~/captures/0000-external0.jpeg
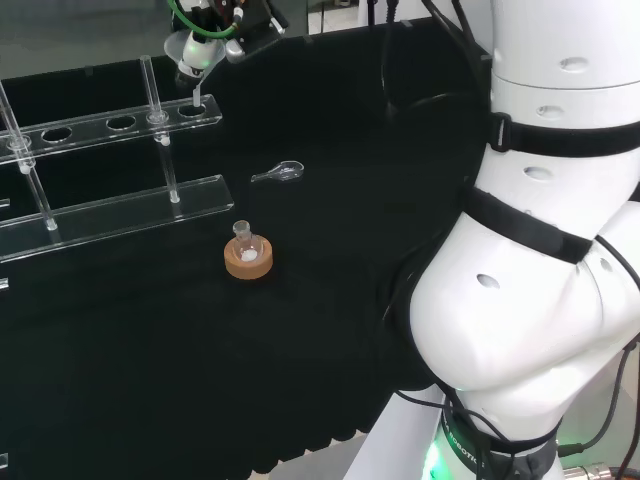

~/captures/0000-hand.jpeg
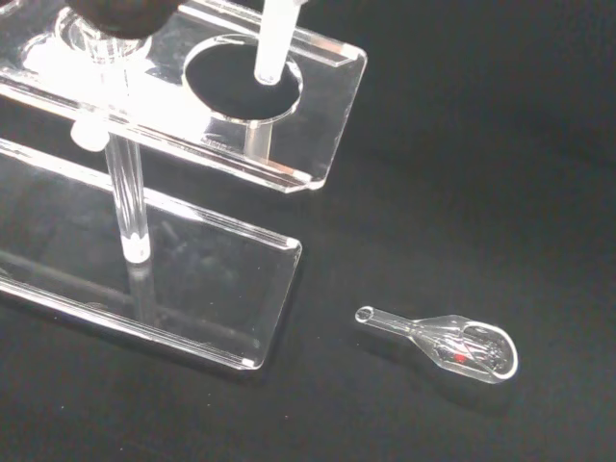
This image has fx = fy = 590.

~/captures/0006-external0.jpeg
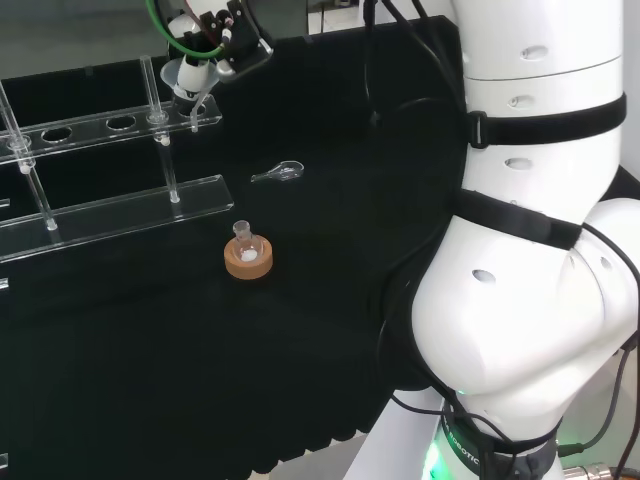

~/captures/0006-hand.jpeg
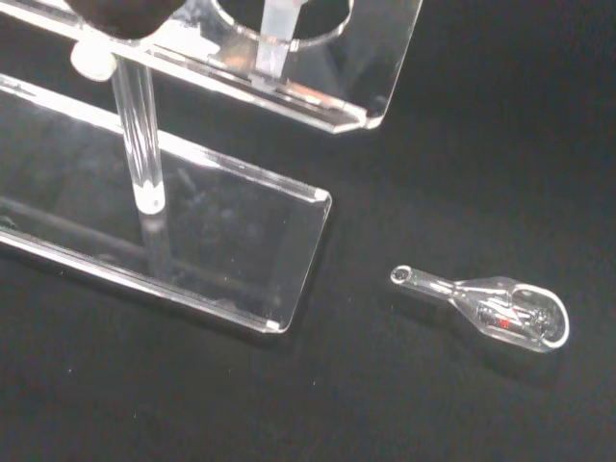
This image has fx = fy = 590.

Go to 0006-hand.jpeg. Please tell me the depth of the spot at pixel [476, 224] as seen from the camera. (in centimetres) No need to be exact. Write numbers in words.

thirty-nine centimetres

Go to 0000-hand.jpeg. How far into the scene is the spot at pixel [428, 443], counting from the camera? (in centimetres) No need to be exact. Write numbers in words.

thirty-six centimetres

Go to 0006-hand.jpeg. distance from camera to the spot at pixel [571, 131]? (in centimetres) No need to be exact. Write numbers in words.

forty-three centimetres

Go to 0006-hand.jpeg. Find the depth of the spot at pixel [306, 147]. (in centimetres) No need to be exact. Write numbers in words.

thirty-nine centimetres

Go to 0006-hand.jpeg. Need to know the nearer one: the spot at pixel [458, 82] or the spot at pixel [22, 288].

the spot at pixel [22, 288]

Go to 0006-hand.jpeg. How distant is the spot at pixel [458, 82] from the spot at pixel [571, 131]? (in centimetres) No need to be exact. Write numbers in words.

nine centimetres

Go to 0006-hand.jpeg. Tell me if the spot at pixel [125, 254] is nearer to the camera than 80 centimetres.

yes

